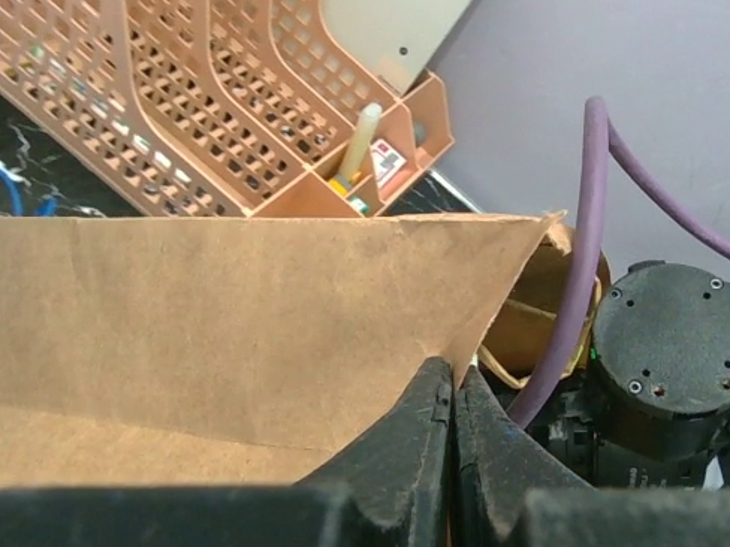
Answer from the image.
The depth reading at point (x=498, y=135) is 74.8 cm.
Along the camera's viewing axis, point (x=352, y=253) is 17.2 cm out.
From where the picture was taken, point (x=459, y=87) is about 73.8 cm away.
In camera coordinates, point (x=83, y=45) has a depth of 50.7 cm.
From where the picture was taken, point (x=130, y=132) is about 53.3 cm away.
